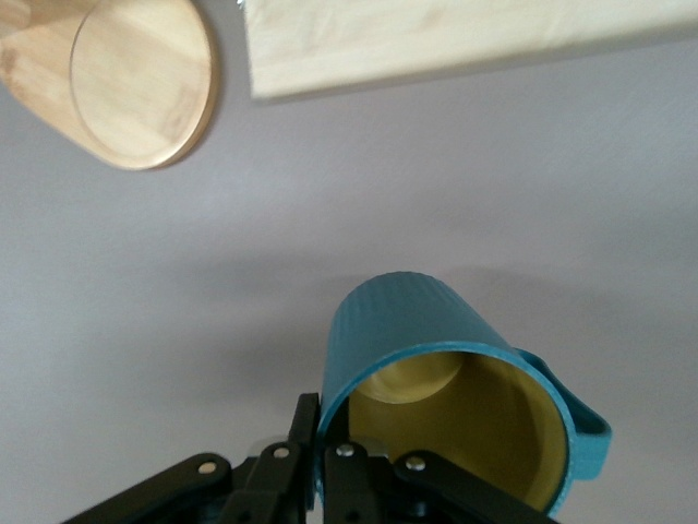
Find the distance between the point at [360, 318] and the camera.

~16.0 cm

Any idea how far the point at [167, 243] is from the cup seen at [436, 360]?

~23.1 cm

camera to the point at [344, 293] distance pls

~29.9 cm

How far is the cup seen at [436, 360] from where the picture was taken?

~21.7 cm

